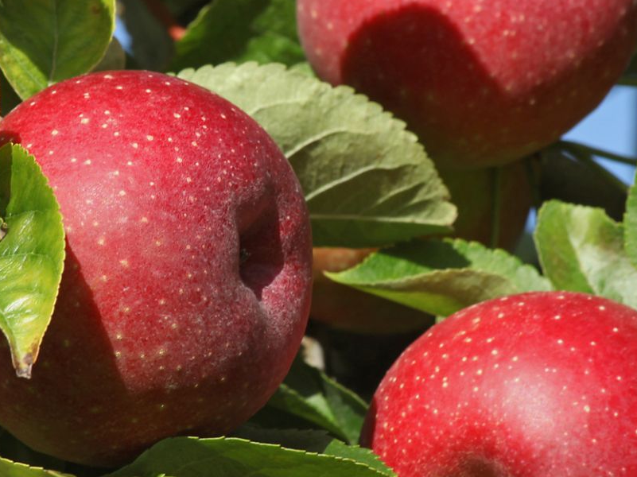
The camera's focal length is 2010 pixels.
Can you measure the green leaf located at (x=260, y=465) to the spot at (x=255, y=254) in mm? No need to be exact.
48 mm

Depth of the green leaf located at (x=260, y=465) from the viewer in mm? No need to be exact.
385 mm

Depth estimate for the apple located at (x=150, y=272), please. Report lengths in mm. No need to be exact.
381 mm

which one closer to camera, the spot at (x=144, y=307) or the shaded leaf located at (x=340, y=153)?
the spot at (x=144, y=307)

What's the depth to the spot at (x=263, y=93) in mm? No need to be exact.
452 mm

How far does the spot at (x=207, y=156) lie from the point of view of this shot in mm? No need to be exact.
394 mm

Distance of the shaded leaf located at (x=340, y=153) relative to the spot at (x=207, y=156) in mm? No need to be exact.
74 mm

